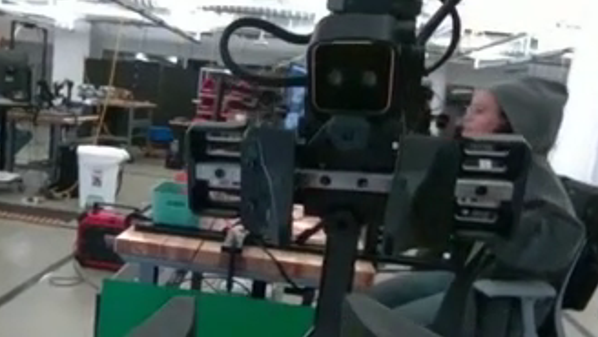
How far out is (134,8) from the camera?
5.556 m

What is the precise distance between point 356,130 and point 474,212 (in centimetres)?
7.8

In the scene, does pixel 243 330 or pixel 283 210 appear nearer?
pixel 283 210

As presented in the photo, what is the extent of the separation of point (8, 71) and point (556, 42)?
4.848 m

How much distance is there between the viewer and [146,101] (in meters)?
5.611

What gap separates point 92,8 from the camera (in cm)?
558.0

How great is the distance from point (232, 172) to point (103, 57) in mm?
5745

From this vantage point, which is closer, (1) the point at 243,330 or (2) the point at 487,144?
(2) the point at 487,144

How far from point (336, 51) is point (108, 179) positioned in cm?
505.5

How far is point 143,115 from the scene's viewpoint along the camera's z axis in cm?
561.9

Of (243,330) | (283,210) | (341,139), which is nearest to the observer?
(283,210)

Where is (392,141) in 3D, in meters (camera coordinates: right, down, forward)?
(0.051, -0.014, 0.340)

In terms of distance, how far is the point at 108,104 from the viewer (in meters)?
5.509

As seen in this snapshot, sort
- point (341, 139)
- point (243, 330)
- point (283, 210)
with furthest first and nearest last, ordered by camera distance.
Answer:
point (243, 330), point (341, 139), point (283, 210)

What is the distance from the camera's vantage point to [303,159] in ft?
1.132

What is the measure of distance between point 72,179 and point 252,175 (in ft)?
18.700

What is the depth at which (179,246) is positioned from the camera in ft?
5.707

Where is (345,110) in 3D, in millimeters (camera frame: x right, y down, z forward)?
(25, -33, 350)

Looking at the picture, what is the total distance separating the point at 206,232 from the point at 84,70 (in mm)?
4250

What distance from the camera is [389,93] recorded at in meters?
0.342

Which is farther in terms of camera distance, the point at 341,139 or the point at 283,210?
the point at 341,139

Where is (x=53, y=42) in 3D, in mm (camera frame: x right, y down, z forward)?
(-2387, -1228, 5589)

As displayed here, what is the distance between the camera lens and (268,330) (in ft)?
5.543
